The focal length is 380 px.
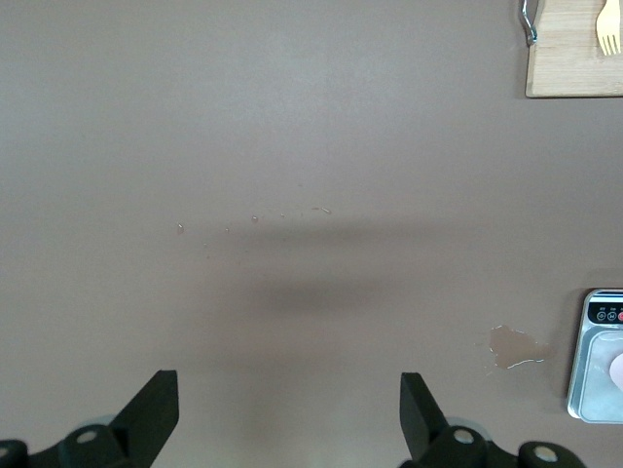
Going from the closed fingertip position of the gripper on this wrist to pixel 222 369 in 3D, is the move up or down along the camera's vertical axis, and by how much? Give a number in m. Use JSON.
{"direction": "down", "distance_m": 0.135}

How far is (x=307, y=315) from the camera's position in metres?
0.55

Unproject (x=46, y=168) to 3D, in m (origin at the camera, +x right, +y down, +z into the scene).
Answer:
(-0.358, -0.093, 0.499)

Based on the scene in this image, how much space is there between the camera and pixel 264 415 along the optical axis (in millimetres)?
587

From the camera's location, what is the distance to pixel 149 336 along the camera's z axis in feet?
1.83

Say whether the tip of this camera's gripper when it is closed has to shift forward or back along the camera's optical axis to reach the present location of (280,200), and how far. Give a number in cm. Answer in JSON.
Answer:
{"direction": "forward", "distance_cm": 34.2}

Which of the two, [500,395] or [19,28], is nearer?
[19,28]

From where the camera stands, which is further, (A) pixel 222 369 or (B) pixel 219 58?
(A) pixel 222 369

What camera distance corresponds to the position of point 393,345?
555mm

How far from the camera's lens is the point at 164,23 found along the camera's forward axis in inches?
17.90

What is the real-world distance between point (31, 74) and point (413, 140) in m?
0.49

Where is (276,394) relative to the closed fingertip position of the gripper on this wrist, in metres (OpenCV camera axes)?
(-0.047, 0.177, 0.414)

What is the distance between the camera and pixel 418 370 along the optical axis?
56.5cm

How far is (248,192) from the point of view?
50.4 cm

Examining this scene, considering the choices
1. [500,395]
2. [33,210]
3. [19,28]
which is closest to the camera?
[19,28]

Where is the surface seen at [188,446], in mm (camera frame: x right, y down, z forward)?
(-203, 334, 603)

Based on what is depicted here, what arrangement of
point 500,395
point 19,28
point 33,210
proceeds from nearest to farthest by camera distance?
1. point 19,28
2. point 33,210
3. point 500,395

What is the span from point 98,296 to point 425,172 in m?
0.49

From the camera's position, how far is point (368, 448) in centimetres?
59.9

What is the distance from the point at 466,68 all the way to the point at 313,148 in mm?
213

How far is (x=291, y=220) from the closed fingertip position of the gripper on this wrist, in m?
0.36

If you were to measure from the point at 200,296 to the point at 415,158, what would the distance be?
1.159 feet

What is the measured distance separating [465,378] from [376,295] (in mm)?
194

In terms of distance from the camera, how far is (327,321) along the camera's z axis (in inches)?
21.56

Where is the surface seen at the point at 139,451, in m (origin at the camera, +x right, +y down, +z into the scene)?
(-0.055, 0.068, 0.118)

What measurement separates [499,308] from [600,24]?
0.37 meters
